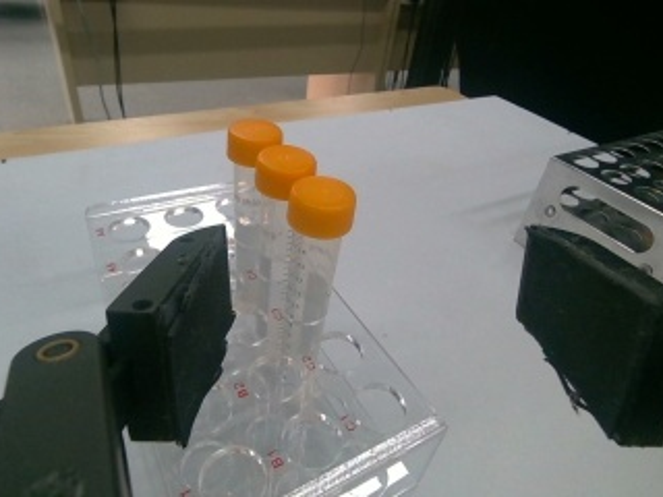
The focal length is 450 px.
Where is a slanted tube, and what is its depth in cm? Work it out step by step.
Pixel: (253, 133)
Opposite edges: (255, 121), (255, 305)
Apparent span = 305 - 121 = 184 px
Real span ~ 7.1 cm
Depth = focal length * real span / apparent span = 450 * 7.1 / 184 = 17.4 cm
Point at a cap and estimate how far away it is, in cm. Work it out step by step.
Pixel: (322, 206)
Opposite edges: (289, 208), (355, 208)
Apparent span = 355 - 289 = 66 px
Real span ~ 2.0 cm
Depth = focal length * real span / apparent span = 450 * 2.0 / 66 = 13.6 cm
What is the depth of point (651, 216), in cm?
26.7
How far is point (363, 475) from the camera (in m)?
0.125
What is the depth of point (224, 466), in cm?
12.3
